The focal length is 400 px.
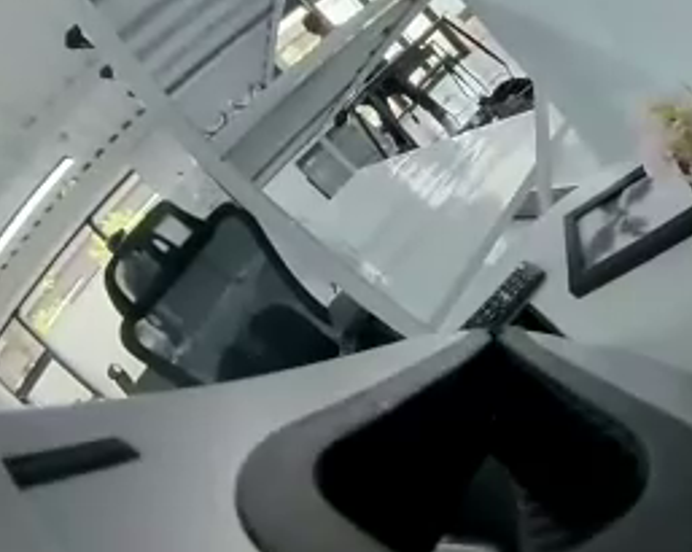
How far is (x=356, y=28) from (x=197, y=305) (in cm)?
93.9

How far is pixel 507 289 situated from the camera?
426 mm

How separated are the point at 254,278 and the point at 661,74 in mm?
1117

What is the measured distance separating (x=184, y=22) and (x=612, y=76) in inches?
44.93

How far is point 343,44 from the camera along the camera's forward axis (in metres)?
0.576

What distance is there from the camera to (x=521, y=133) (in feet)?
2.876

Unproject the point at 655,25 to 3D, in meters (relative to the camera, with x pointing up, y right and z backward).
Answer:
(0.354, 0.442, -0.397)

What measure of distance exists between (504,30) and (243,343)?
108.6 cm

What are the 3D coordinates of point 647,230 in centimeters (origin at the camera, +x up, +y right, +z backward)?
(2.4, 25.1, -28.4)

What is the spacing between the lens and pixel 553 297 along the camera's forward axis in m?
0.372

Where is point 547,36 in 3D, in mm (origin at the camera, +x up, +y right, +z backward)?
(350, 284, -477)

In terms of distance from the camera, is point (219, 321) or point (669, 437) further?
point (219, 321)

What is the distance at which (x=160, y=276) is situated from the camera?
1260mm

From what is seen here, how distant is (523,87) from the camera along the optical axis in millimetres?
1889

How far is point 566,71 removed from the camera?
50.7cm

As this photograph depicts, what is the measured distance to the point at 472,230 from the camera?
0.760 m

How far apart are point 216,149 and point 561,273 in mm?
446

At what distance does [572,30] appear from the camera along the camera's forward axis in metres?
0.445

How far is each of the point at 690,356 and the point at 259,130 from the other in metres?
0.595
